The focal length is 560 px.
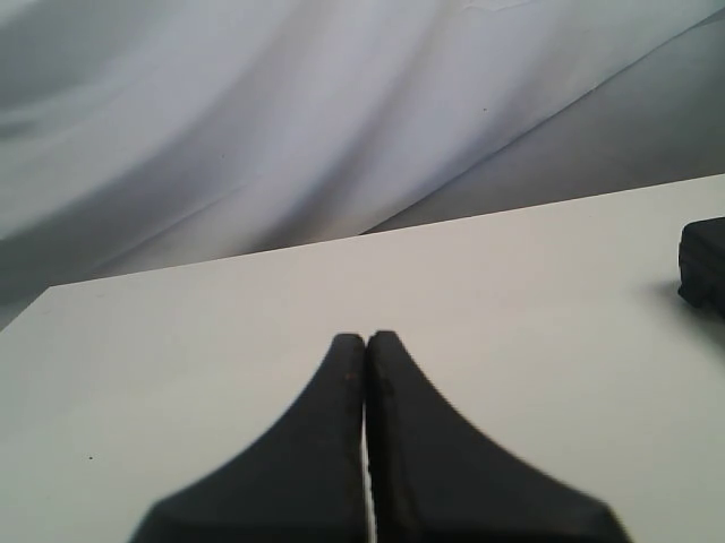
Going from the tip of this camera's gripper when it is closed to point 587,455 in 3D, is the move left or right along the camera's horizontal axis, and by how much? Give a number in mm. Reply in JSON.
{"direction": "right", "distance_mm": 137}

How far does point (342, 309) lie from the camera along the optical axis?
561 mm

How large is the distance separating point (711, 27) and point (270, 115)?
0.71 metres

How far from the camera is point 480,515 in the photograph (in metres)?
0.05

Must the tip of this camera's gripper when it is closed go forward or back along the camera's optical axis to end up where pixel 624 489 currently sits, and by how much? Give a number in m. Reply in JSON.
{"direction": "forward", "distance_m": 0.199}

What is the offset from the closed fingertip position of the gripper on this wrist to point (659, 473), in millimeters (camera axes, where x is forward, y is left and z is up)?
(204, -170, -98)

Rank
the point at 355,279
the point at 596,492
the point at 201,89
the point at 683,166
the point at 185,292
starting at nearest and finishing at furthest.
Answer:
the point at 596,492 → the point at 355,279 → the point at 185,292 → the point at 201,89 → the point at 683,166

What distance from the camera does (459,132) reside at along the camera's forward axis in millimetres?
940

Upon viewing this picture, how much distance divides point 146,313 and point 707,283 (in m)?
0.55

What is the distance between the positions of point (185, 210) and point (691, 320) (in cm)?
80.2

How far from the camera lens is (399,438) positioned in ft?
0.25

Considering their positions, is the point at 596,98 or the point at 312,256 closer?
the point at 312,256

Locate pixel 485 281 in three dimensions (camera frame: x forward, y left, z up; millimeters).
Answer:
(554, -124, -34)

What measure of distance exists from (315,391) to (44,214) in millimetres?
1000

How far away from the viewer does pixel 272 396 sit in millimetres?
461

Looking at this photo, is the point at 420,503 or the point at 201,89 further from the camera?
the point at 201,89

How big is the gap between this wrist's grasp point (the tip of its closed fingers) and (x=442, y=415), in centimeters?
4.0

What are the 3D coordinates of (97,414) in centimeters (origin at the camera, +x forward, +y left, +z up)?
(48.8, 22.8, -14.6)

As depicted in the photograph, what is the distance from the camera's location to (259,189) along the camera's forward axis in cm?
96.9

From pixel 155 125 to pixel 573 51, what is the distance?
2.225 ft

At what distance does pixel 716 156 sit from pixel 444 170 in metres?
0.47

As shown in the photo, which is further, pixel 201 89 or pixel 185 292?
pixel 201 89

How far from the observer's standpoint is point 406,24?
0.86 m

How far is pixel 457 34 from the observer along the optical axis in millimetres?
875

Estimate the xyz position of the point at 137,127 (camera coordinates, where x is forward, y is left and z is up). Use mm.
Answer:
(901, 358, 192)

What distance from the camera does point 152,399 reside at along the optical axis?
1.612ft

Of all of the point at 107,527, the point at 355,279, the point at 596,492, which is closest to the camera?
the point at 596,492
